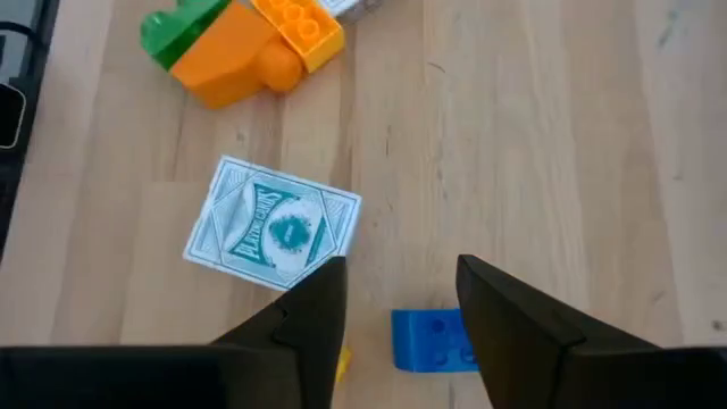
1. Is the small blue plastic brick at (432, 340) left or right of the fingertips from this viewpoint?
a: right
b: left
a
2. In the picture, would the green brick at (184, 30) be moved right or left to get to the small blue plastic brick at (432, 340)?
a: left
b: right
b
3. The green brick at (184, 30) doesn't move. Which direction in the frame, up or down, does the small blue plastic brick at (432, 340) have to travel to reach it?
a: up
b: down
a
